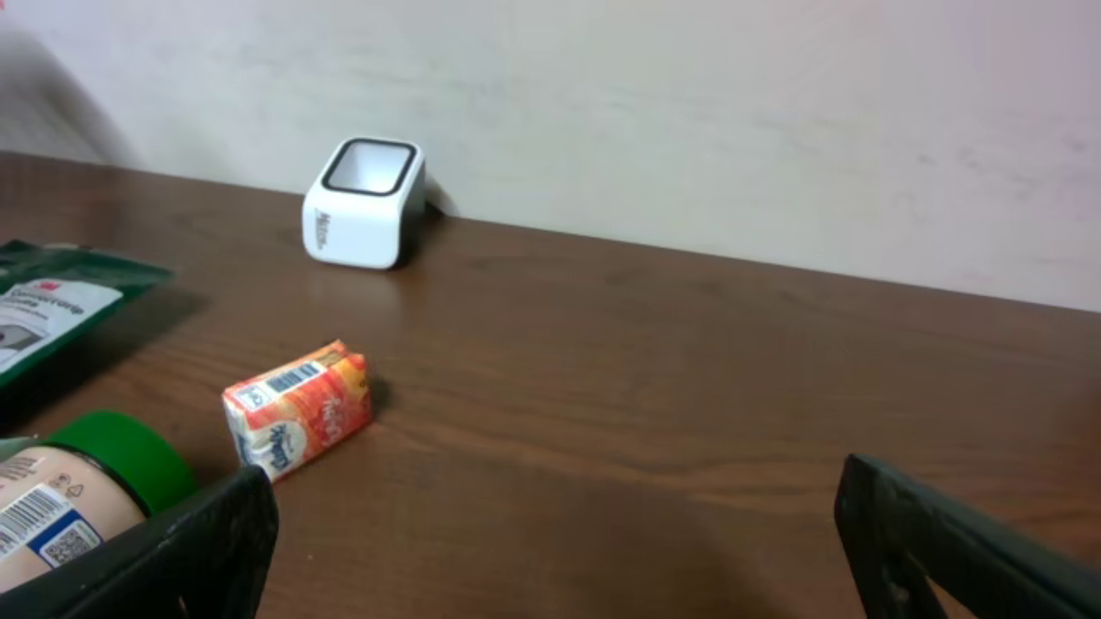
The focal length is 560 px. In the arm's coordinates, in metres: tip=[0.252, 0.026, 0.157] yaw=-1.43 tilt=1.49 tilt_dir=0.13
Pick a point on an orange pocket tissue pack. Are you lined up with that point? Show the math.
Orange pocket tissue pack: pixel (296, 410)
Spot straight below the gripper: below the image
Error right in the image ≈ -0.120 m
Error up in the image ≈ 0.156 m
Image right, in the arm's axes = (cos(yaw), sin(yaw)) = (cos(-1.43), sin(-1.43)) = (0.140, -0.990)
Image up, in the arm's axes = (-sin(yaw), cos(yaw)) = (0.990, 0.140)
Move = error right × image right + error up × image up = -0.120 × (0.140, -0.990) + 0.156 × (0.990, 0.140) = (0.138, 0.141) m
Goal = tip + move = (0.252, 0.026) + (0.138, 0.141) = (0.390, 0.167) m
Distance to move = √(0.138² + 0.141²) = 0.197 m
Lined up (within 0.02 m)? 0.197 ≥ 0.02, so no
